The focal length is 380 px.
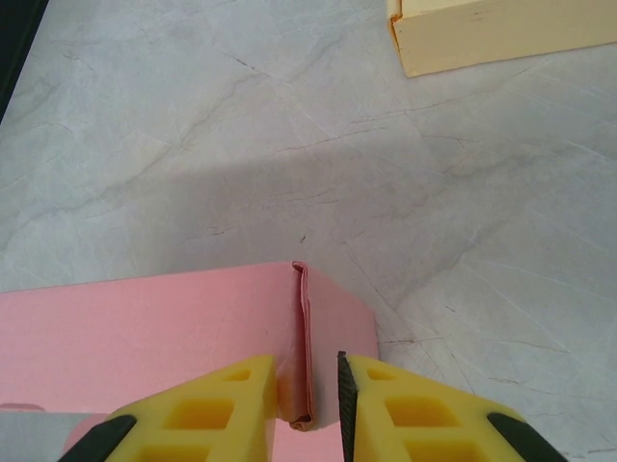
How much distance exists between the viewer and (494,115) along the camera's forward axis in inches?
7.15

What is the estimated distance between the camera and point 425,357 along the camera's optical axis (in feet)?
0.57

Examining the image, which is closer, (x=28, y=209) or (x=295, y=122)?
(x=295, y=122)

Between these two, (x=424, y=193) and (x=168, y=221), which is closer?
(x=424, y=193)

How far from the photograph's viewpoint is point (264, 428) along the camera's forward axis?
7.1 centimetres

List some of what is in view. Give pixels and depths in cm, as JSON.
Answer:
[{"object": "box", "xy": [145, 327], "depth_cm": 11.3}]

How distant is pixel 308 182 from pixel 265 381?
150 mm

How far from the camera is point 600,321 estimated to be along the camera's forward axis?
151mm

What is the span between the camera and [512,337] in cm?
16.1

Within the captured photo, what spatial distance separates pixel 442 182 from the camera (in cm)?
18.5

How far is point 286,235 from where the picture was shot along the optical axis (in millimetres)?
213

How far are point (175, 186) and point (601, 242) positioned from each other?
23.2 cm

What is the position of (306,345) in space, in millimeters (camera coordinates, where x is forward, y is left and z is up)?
(96, -1, -29)

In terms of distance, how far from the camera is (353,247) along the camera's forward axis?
19.7 centimetres

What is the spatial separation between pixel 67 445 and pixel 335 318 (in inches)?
9.33

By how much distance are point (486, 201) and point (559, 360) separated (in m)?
0.07

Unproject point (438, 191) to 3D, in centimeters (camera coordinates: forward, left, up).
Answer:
(18.5, -6.6, 2.0)

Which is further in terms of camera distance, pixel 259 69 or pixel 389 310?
pixel 259 69
